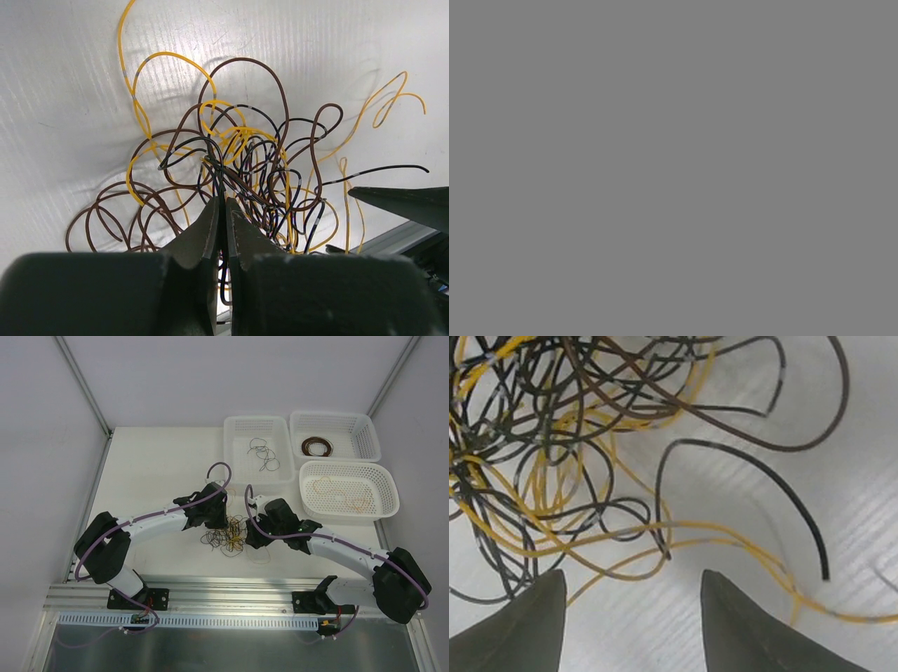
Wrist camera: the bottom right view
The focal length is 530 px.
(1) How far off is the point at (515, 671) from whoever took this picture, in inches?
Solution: Around 3.5 inches
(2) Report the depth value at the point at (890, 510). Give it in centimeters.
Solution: Around 19.9 centimeters
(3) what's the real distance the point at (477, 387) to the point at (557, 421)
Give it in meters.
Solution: Around 0.042 meters
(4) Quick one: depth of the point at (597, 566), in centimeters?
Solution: Around 22.2 centimeters
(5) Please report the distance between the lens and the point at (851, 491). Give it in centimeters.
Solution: Around 20.1 centimeters
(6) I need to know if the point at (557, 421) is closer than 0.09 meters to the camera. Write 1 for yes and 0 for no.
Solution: 0
